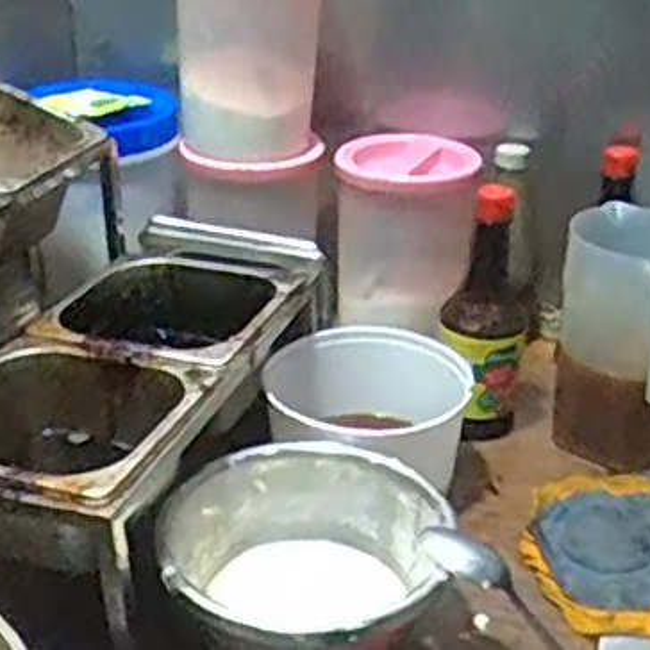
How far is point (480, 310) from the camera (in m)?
0.877
